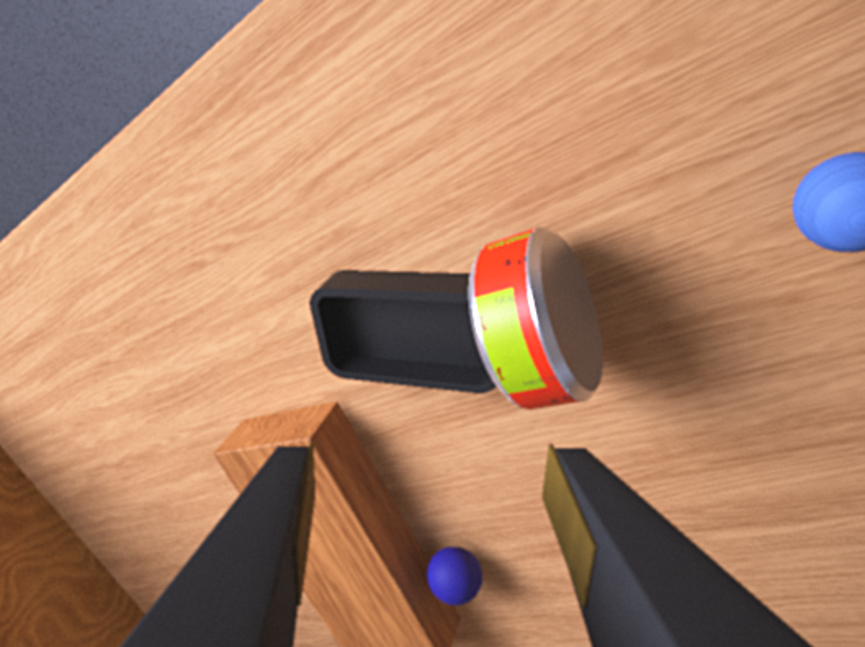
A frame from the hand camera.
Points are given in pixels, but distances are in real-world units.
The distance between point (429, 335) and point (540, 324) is 12.5 centimeters.
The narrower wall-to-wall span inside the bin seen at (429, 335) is 5.4 centimeters.
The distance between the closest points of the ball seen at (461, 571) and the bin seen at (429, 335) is 15.0 centimeters.
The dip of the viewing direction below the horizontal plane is 54°.
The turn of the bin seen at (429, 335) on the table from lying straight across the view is 7°.
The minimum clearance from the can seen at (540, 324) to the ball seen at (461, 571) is 18.4 centimeters.
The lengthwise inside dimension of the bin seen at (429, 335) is 10.3 centimeters.
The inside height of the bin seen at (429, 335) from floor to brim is 2.0 centimeters.
